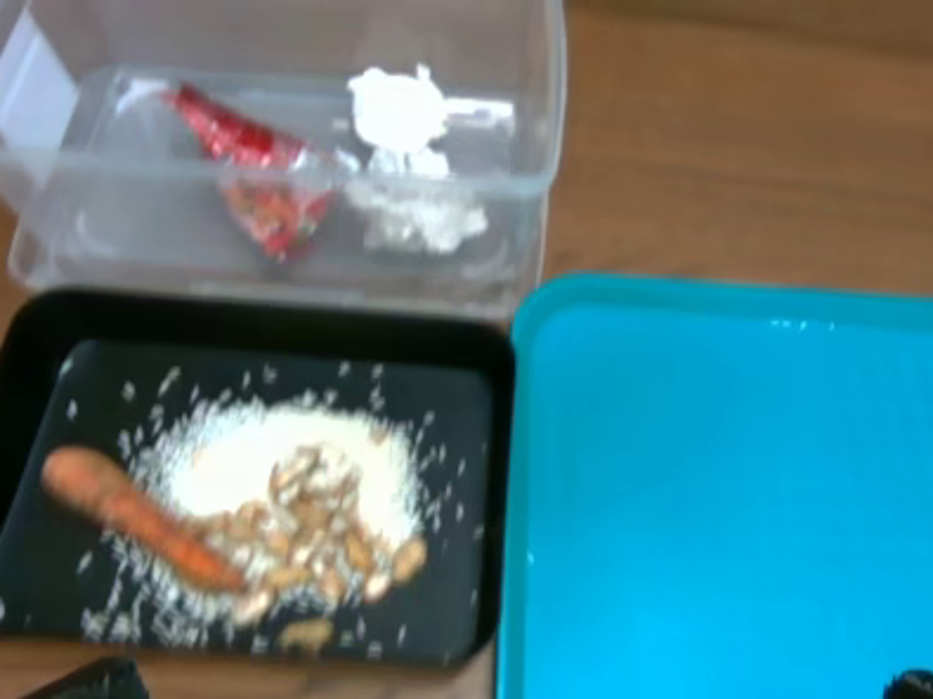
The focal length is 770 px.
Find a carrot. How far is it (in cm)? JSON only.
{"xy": [86, 482], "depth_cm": 37.9}
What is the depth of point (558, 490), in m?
0.42
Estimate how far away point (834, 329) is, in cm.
48.7
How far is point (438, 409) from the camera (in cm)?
43.9
